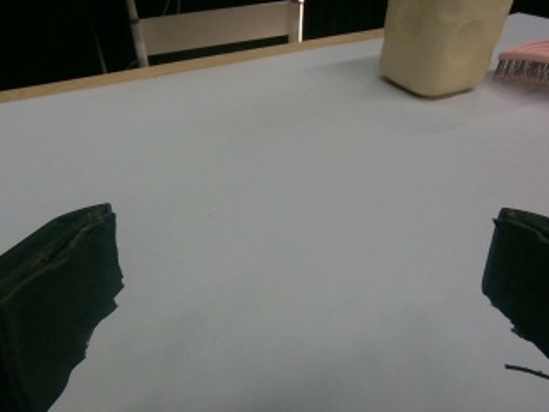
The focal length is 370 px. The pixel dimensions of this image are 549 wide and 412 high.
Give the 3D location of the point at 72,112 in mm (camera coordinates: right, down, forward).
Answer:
(-186, -86, 338)

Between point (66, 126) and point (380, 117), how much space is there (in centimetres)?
27.3

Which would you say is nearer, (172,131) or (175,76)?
(172,131)

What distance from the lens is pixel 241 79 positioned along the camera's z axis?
398mm

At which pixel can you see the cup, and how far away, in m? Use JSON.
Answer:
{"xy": [443, 43], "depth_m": 0.319}

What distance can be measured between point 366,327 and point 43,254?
0.140 m

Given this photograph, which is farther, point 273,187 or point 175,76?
point 175,76

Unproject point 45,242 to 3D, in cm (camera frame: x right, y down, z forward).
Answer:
(-4.2, 0.7, 6.8)

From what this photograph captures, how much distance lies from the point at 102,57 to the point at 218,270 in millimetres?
1609

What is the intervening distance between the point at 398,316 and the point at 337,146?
0.152 m

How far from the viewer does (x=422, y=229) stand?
0.716 ft

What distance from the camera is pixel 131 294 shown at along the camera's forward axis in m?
0.182

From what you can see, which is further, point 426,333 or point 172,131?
point 172,131

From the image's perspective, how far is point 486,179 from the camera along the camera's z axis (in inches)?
10.09

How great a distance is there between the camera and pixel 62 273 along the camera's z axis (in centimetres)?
6.6

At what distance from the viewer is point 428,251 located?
20.5 centimetres

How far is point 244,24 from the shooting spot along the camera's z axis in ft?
5.632

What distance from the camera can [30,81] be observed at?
1471 mm
